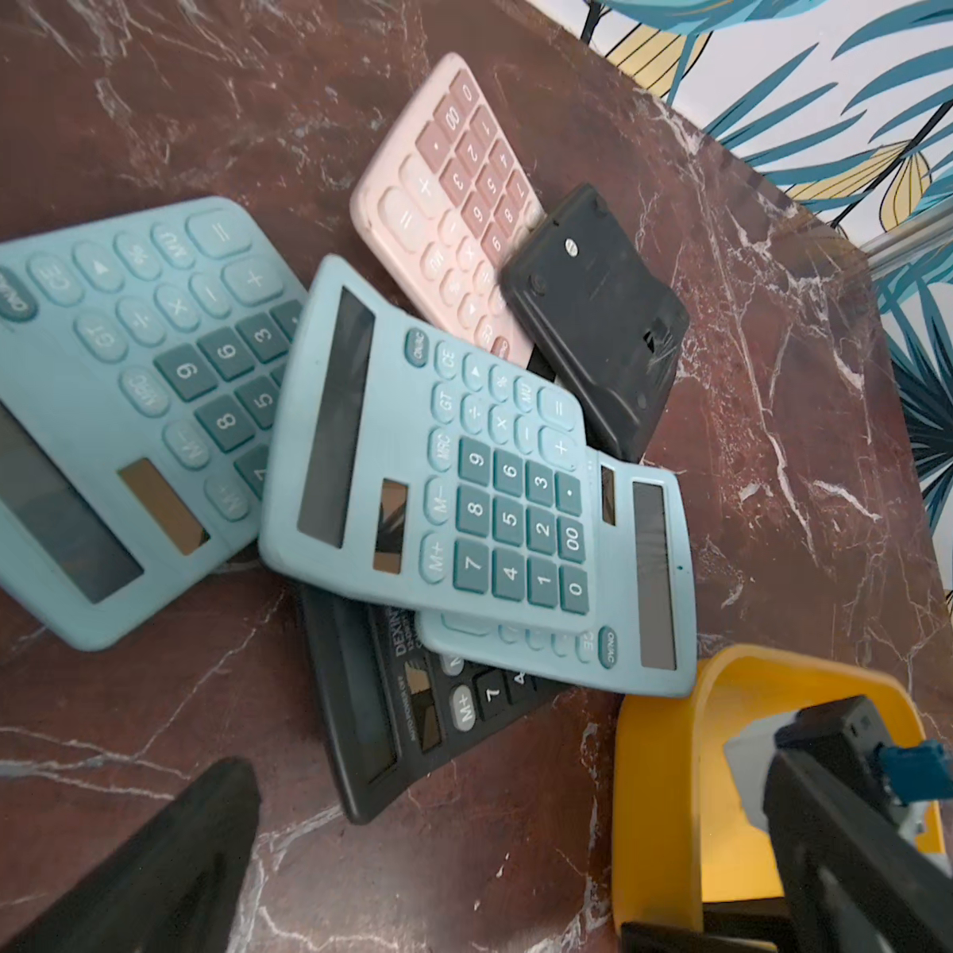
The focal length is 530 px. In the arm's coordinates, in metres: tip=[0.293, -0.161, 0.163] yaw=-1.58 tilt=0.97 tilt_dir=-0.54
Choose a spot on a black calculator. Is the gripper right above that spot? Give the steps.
Black calculator: at (376, 718)
Spot straight below the gripper: (318, 725)
Error right in the picture ≈ 0.024 m
Error up in the picture ≈ 0.001 m
Picture right, in the arm's axes = (cos(yaw), sin(yaw)) = (cos(-1.58), sin(-1.58)) = (-0.009, -1.000)
Picture up, in the arm's axes = (-sin(yaw), cos(yaw)) = (1.000, -0.009)
Move = error right × picture right + error up × picture up = 0.024 × (-0.009, -1.000) + 0.001 × (1.000, -0.009) = (0.001, -0.024) m
Target = tip + move = (0.293, -0.161) + (0.001, -0.024) = (0.294, -0.185) m
Distance to move = √(0.001² + (-0.024)²) = 0.024 m
Lined up (within 0.02 m)? 0.024 ≥ 0.02, so no
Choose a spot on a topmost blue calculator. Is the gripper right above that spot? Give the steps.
Topmost blue calculator: at (450, 471)
Spot straight below the gripper: (318, 725)
Error right in the picture ≈ 0.038 m
Error up in the picture ≈ 0.087 m
Picture right, in the arm's axes = (cos(yaw), sin(yaw)) = (cos(-1.58), sin(-1.58)) = (-0.009, -1.000)
Picture up, in the arm's axes = (-sin(yaw), cos(yaw)) = (1.000, -0.009)
Move = error right × picture right + error up × picture up = 0.038 × (-0.009, -1.000) + 0.087 × (1.000, -0.009) = (0.087, -0.039) m
Target = tip + move = (0.293, -0.161) + (0.087, -0.039) = (0.380, -0.200) m
Distance to move = √(0.087² + (-0.039)²) = 0.095 m
Lined up (within 0.02 m)? 0.095 ≥ 0.02, so no
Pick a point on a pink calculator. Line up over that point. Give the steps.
Pink calculator: at (450, 189)
Spot straight below the gripper: (318, 725)
Error right in the picture ≈ 0.031 m
Error up in the picture ≈ 0.214 m
Picture right, in the arm's axes = (cos(yaw), sin(yaw)) = (cos(-1.58), sin(-1.58)) = (-0.009, -1.000)
Picture up, in the arm's axes = (-sin(yaw), cos(yaw)) = (1.000, -0.009)
Move = error right × picture right + error up × picture up = 0.031 × (-0.009, -1.000) + 0.214 × (1.000, -0.009) = (0.214, -0.033) m
Target = tip + move = (0.293, -0.161) + (0.214, -0.033) = (0.507, -0.194) m
Distance to move = √(0.214² + (-0.033)²) = 0.217 m
Lined up before moving (within 0.02 m)? 0.217 ≥ 0.02, so no
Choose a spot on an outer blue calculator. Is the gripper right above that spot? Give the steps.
Outer blue calculator: at (37, 395)
Spot straight below the gripper: (318, 725)
Error right in the picture ≈ -0.093 m
Error up in the picture ≈ 0.093 m
Picture right, in the arm's axes = (cos(yaw), sin(yaw)) = (cos(-1.58), sin(-1.58)) = (-0.009, -1.000)
Picture up, in the arm's axes = (-sin(yaw), cos(yaw)) = (1.000, -0.009)
Move = error right × picture right + error up × picture up = -0.093 × (-0.009, -1.000) + 0.093 × (1.000, -0.009) = (0.094, 0.092) m
Target = tip + move = (0.293, -0.161) + (0.094, 0.092) = (0.387, -0.069) m
Distance to move = √(0.094² + 0.092²) = 0.132 m
Lined up (within 0.02 m)? 0.132 ≥ 0.02, so no
